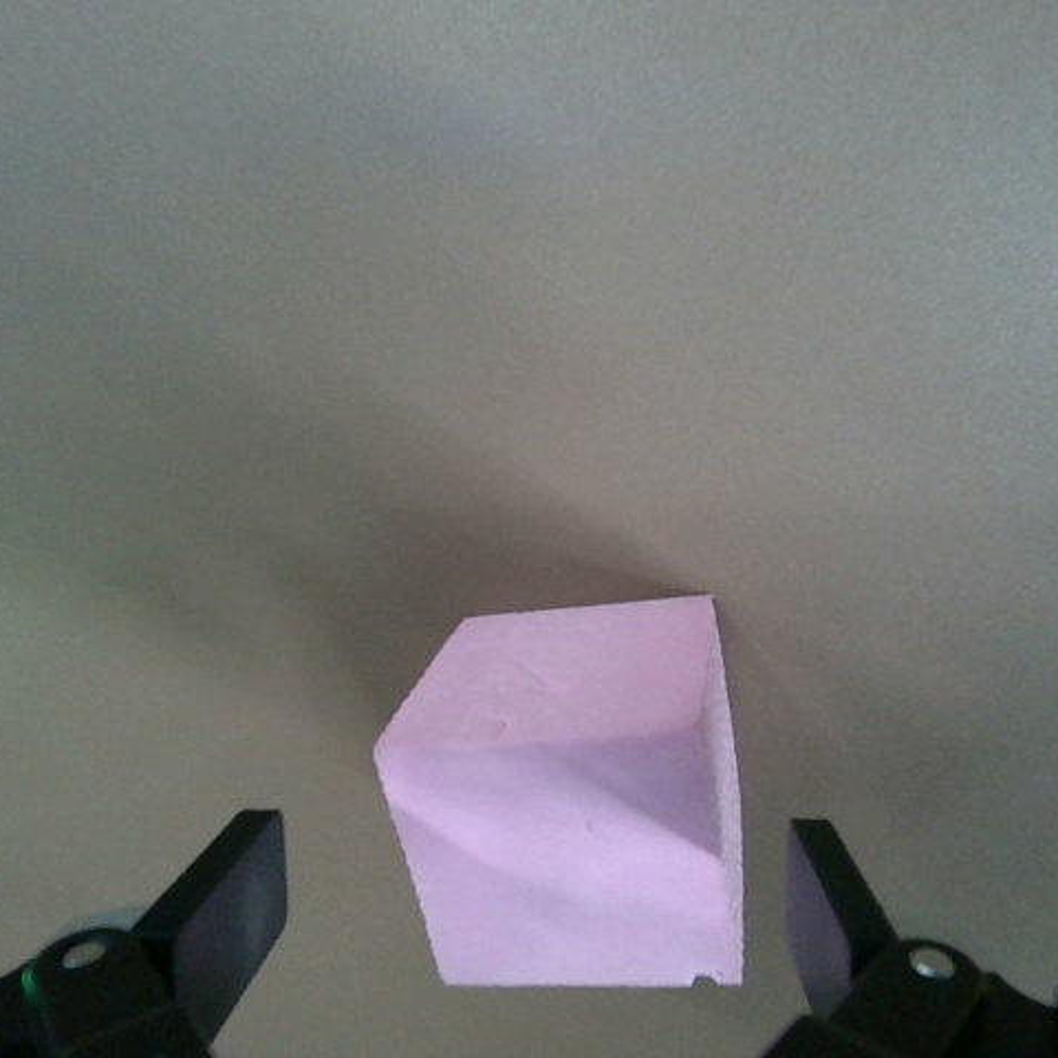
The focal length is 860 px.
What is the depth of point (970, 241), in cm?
17.1
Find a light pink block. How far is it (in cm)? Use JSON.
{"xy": [556, 759], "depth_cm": 15.6}
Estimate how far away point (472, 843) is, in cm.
16.6
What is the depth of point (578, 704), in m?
0.17
